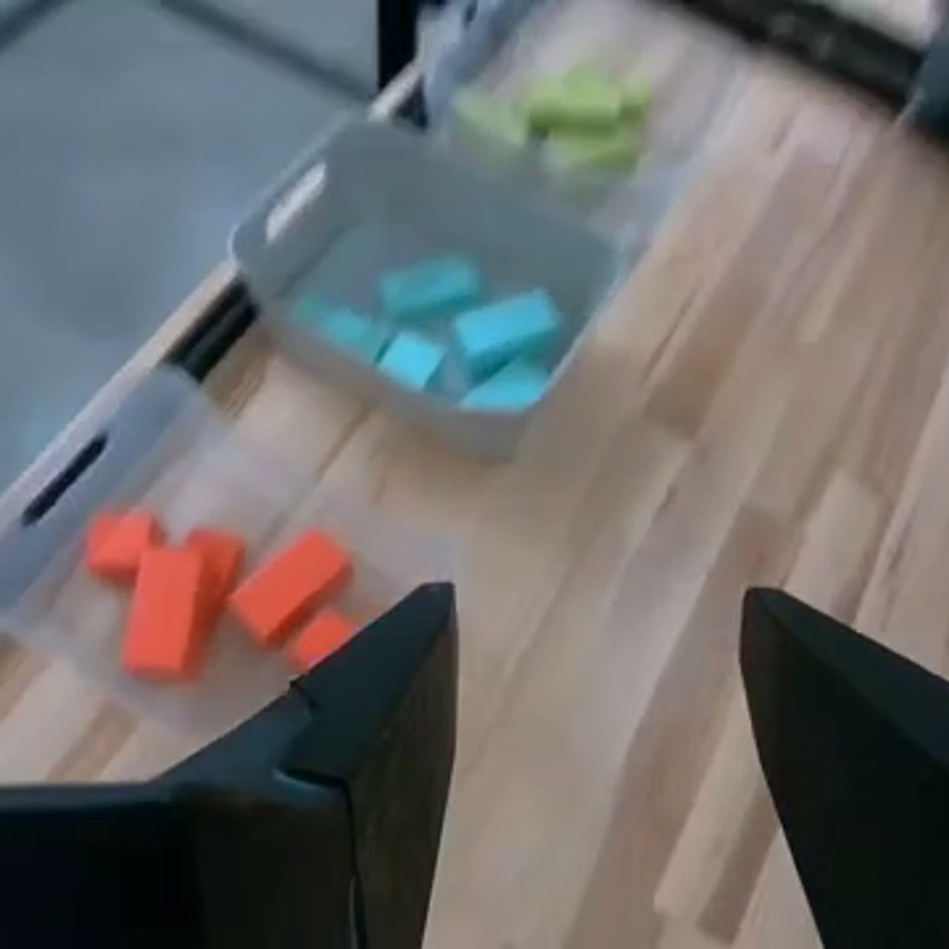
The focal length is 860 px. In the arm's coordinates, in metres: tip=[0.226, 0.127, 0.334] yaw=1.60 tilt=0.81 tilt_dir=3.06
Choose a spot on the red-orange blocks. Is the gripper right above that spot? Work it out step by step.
Red-orange blocks: at (212, 594)
Spot straight below the gripper: (491, 827)
Gap right in the picture ≈ -0.149 m
Gap up in the picture ≈ 0.109 m
Picture right, in the arm's axes = (cos(yaw), sin(yaw)) = (cos(1.60), sin(1.60)) = (-0.029, 1.000)
Picture up, in the arm's axes = (-sin(yaw), cos(yaw)) = (-1.000, -0.029)
Move = gap right × picture right + gap up × picture up = -0.149 × (-0.029, 1.000) + 0.109 × (-1.000, -0.029) = (-0.105, -0.152) m
Goal = tip + move = (0.226, 0.127) + (-0.105, -0.152) = (0.121, -0.025) m
Length of the move = √((-0.105)² + (-0.152)²) = 0.185 m
Lined up (within 0.02 m)? 0.185 ≥ 0.02, so no
